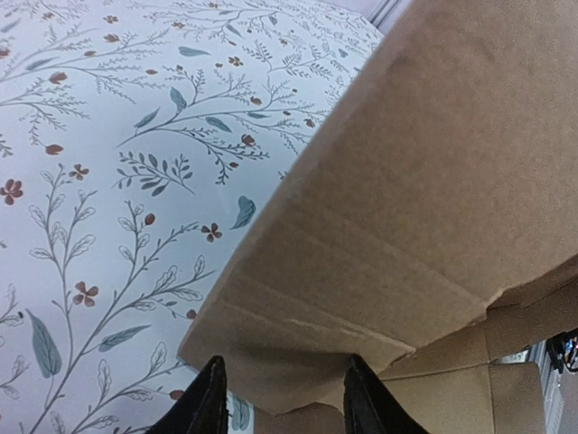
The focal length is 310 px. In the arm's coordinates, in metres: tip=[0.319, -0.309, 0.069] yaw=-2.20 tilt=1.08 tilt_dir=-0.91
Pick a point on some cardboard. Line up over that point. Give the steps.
Cardboard: at (428, 202)
Going straight down, the gripper lands at: (264, 374)
Gap right in the picture ≈ -0.004 m
Gap up in the picture ≈ 0.026 m
Picture right, in the arm's axes = (cos(yaw), sin(yaw)) = (cos(-2.20), sin(-2.20)) = (-0.589, -0.808)
Picture up, in the arm's axes = (-sin(yaw), cos(yaw)) = (0.808, -0.589)
Move = gap right × picture right + gap up × picture up = -0.004 × (-0.589, -0.808) + 0.026 × (0.808, -0.589) = (0.023, -0.012) m
Target = tip + move = (0.319, -0.309) + (0.023, -0.012) = (0.342, -0.321) m
Length of the move = √(0.023² + (-0.012)²) = 0.026 m
Lined up already (within 0.02 m)? 0.026 ≥ 0.02, so no
